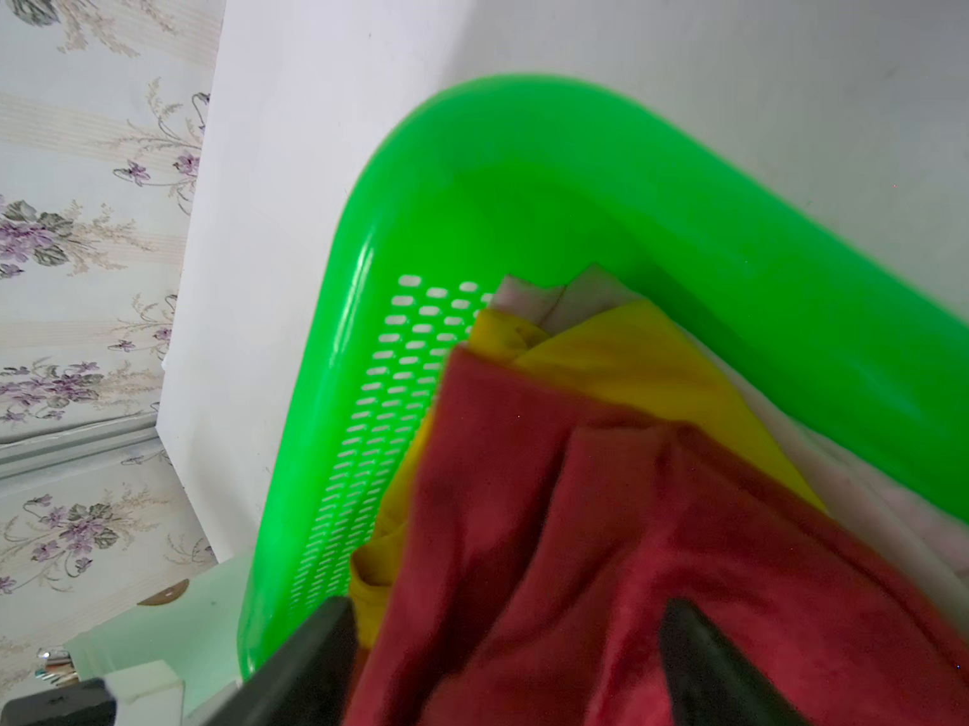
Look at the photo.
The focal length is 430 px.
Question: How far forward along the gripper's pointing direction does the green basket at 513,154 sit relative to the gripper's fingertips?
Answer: ~4.8 cm

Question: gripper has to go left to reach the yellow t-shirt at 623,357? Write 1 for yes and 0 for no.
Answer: 0

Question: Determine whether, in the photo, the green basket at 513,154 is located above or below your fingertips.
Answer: above

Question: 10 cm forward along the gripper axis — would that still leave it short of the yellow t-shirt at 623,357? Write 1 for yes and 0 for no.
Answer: 0

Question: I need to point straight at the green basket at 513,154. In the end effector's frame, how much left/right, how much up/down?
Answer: right by 0.3 cm; up by 8.7 cm

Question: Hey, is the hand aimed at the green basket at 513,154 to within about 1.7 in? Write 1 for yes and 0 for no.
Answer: 0

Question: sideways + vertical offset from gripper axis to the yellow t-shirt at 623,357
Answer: right by 4.1 cm; up by 3.0 cm

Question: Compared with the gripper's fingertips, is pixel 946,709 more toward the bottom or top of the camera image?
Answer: bottom

